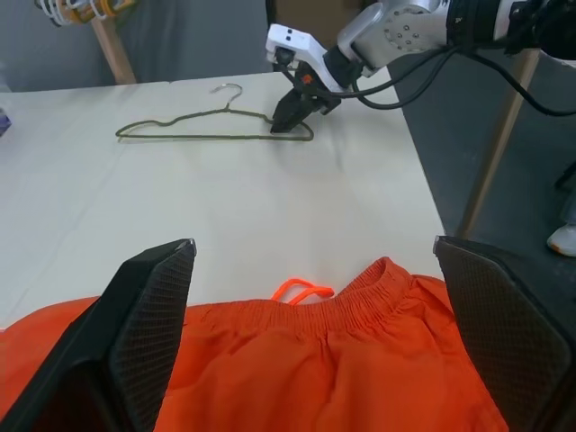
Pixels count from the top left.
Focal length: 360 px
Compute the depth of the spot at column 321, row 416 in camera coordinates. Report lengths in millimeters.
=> The camera is 206mm from the spot at column 321, row 416.
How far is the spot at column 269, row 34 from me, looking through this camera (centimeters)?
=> The camera is 37.2cm from the spot at column 269, row 34.
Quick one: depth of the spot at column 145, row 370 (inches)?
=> It's about 2.7in away.
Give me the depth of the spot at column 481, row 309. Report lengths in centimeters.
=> Approximately 8.1cm.
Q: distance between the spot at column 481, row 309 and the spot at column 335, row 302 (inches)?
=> The distance is about 7.5in.
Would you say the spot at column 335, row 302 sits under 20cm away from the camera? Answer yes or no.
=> no
